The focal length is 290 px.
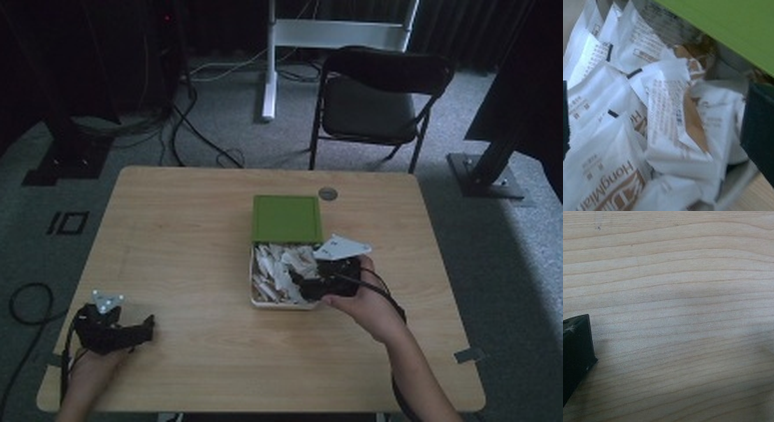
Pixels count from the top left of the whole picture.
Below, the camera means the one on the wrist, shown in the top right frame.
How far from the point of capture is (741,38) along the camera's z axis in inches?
5.20

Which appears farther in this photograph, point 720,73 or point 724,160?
point 720,73

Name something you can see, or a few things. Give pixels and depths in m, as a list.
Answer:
- packets [625,149]: 0.154 m

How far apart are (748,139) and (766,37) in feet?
0.201

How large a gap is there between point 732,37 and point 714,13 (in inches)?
0.82

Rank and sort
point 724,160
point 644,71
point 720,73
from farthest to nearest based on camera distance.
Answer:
1. point 720,73
2. point 644,71
3. point 724,160

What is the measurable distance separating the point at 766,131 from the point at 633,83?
90mm

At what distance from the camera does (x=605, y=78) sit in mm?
156

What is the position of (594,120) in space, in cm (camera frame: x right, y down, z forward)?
(-4.0, 0.8, 14.9)

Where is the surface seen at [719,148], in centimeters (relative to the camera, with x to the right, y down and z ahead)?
(2.3, 2.0, 13.9)

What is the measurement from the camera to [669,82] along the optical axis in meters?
0.154

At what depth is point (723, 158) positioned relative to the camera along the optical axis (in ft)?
0.450

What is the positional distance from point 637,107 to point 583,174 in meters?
0.050

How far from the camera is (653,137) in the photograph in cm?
14.8

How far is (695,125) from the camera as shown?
14.6cm

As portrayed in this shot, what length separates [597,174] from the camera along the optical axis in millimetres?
141

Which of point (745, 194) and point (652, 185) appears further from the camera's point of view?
point (745, 194)

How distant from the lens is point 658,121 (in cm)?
15.0
